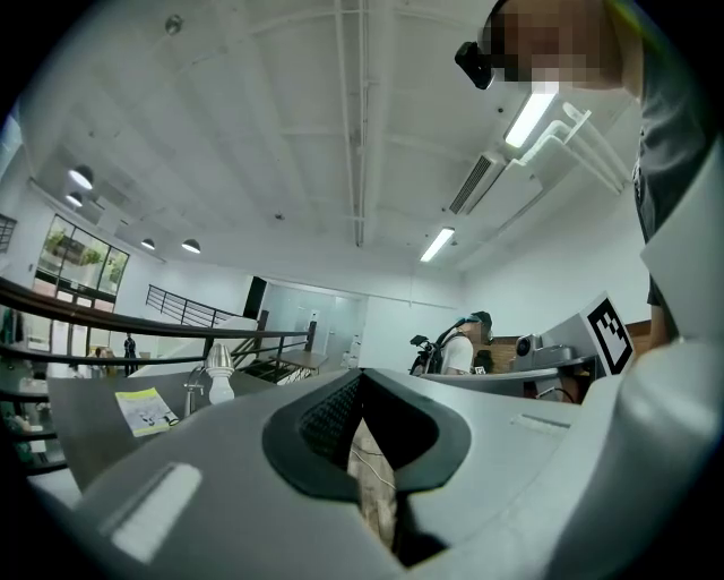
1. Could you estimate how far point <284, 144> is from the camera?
The camera sees point <284, 144> at a depth of 1.99 m.
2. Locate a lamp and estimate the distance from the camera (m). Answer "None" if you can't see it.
<215, 375>, 0.25 m
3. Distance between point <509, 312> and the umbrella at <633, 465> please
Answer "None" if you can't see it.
None
